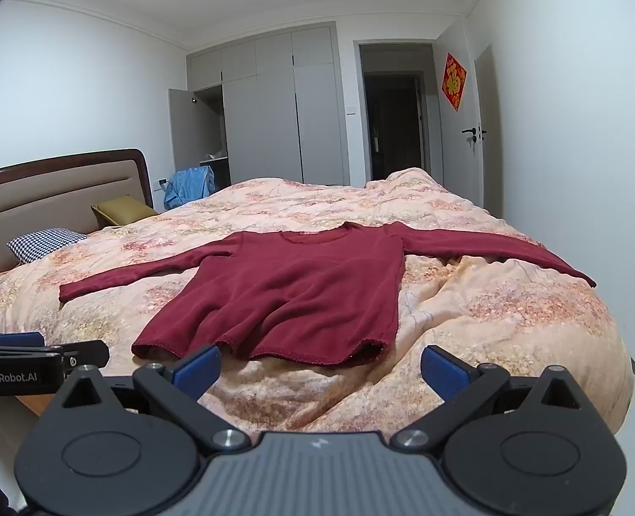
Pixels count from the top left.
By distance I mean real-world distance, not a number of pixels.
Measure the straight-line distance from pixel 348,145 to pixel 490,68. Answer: About 5.3ft
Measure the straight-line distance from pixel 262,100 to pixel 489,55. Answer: About 7.5ft
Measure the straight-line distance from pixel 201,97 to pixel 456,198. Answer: About 11.1ft
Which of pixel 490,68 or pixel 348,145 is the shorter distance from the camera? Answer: Pixel 490,68
